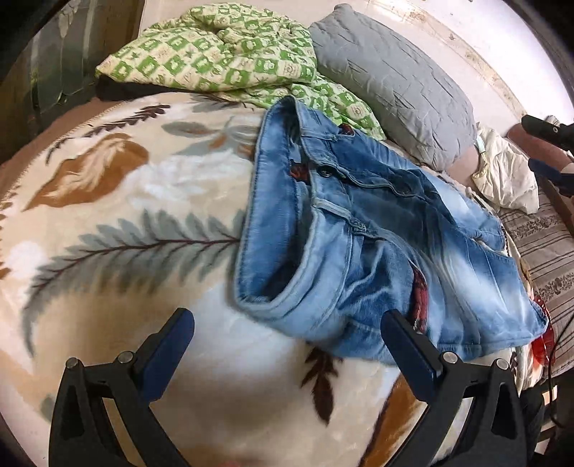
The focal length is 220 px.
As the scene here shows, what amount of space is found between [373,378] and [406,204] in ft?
0.67

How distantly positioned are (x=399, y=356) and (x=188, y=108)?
40.4 cm

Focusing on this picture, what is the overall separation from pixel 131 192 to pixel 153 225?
0.147ft

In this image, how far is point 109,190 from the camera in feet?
0.46

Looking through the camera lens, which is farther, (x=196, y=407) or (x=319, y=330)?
(x=319, y=330)

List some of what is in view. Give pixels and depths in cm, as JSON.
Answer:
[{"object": "cream plush blanket", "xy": [118, 223], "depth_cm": 13.1}]

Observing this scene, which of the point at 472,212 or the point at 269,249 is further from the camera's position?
the point at 472,212

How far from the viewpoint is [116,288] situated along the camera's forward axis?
107mm

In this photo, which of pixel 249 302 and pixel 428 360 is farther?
pixel 249 302

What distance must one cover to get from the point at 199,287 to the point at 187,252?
26mm

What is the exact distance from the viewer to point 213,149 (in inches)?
8.68

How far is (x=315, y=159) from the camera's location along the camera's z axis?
21.3cm

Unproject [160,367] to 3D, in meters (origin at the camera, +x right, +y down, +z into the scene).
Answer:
(-0.048, 0.046, 0.065)

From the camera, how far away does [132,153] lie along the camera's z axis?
6.41 inches

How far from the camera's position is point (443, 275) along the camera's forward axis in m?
0.20

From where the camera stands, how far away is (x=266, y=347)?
119 mm

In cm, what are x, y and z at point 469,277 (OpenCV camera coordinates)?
(22.8, 3.9, 20.1)

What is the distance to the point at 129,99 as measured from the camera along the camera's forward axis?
275 millimetres
